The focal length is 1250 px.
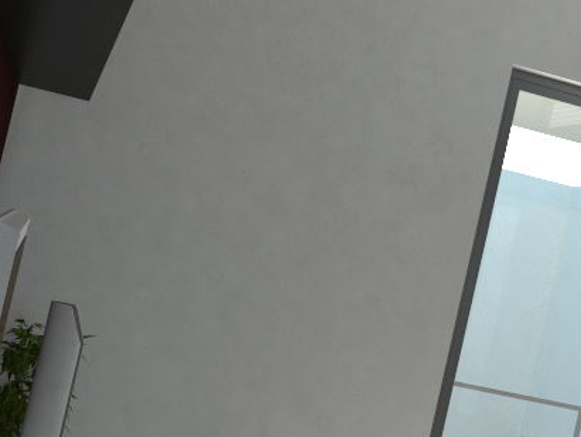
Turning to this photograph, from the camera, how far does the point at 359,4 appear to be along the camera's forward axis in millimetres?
6017

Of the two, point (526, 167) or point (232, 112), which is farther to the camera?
point (526, 167)

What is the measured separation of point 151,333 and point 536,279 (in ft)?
6.42

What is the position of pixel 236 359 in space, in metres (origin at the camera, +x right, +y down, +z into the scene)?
(-0.25, 0.67, 5.94)

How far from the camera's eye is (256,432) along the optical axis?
235 inches

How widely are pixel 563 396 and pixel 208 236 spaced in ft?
6.63

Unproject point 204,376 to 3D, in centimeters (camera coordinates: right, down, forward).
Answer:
(-40, 74, 592)

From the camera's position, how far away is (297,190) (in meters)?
5.98

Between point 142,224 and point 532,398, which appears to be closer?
point 142,224

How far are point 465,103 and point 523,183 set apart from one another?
1.74 feet

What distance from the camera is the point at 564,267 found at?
6349mm

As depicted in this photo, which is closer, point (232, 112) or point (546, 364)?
point (232, 112)

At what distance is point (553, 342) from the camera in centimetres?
635

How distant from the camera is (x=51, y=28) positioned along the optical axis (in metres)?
3.28

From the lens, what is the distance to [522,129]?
20.6ft

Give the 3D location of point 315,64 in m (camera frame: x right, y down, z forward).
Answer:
(0.12, -0.73, 5.98)

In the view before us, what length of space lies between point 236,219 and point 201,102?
569mm

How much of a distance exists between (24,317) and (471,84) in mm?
2381

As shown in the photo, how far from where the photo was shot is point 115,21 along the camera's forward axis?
2887 mm

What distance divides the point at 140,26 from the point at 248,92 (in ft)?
1.88

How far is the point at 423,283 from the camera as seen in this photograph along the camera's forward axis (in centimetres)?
611
